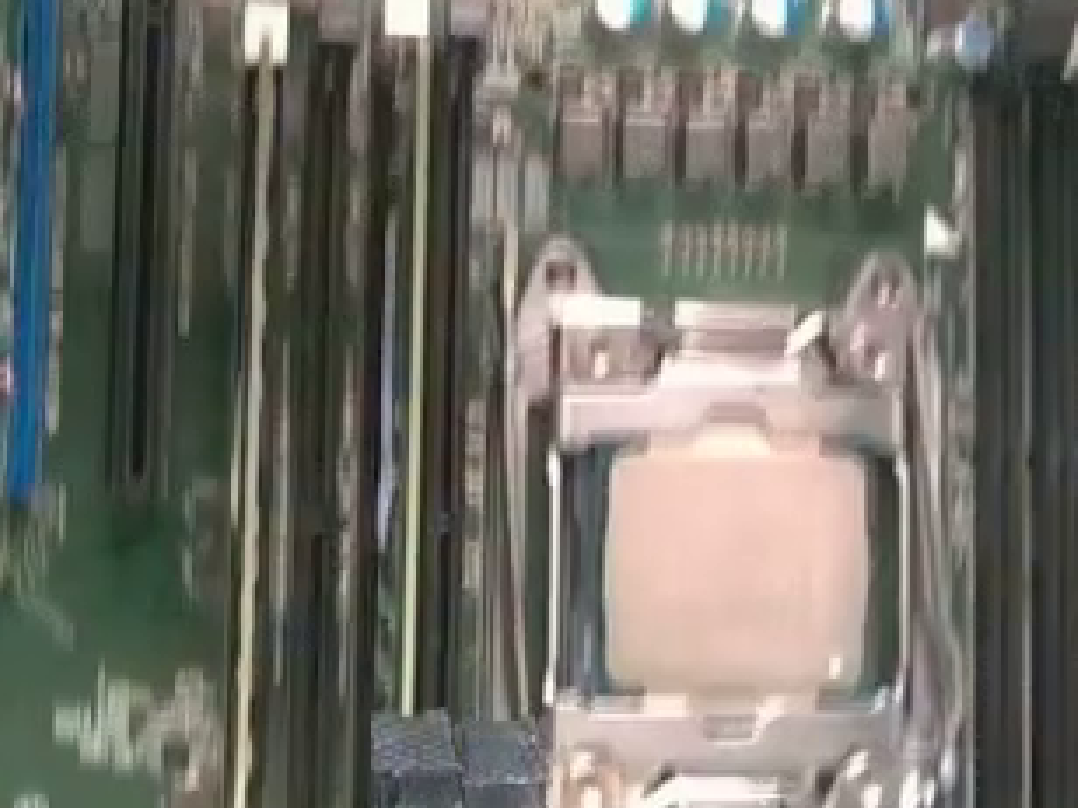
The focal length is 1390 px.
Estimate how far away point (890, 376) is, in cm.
22.8
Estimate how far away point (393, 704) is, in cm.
22.0
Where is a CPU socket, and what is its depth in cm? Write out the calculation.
Location: (747, 613)
Edges: (545, 573), (942, 538)
Apparent size = sqrt((942 - 545)**2 + (573 - 538)**2) = 399 px
Real size ~ 6.7 cm
Depth = focal length * real size / apparent size = 1390 * 6.7 / 399 = 23.3 cm
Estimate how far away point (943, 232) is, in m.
0.236
